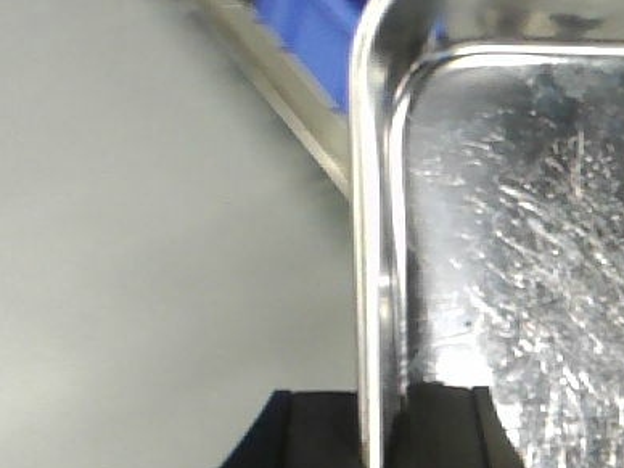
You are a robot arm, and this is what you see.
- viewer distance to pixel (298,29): 58.9 in
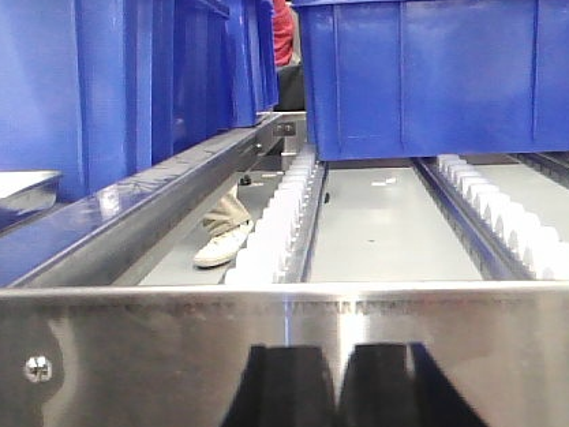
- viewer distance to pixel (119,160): 20.0 in
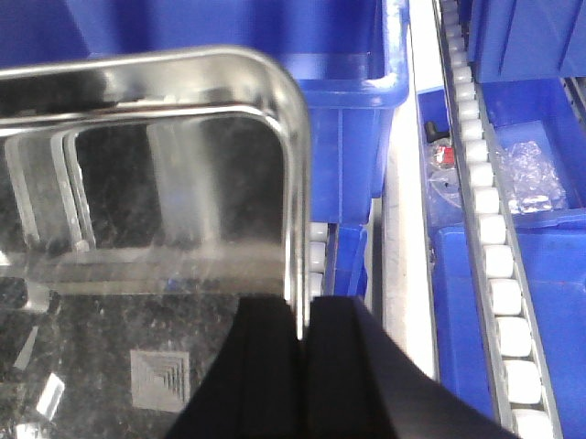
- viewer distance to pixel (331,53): 26.3 in
